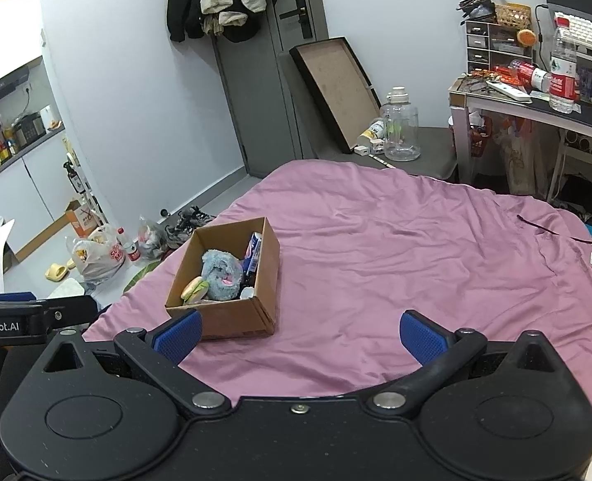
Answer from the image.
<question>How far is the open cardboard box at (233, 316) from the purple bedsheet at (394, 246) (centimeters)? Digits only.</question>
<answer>33.3</answer>
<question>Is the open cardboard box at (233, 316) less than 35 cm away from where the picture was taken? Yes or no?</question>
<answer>No</answer>
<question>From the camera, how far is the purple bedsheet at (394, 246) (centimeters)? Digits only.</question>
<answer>58.3</answer>
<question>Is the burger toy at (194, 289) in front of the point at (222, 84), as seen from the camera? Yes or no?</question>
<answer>Yes</answer>
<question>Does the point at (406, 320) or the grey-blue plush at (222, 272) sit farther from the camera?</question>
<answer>grey-blue plush at (222, 272)</answer>
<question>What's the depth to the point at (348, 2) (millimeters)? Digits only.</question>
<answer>985</answer>
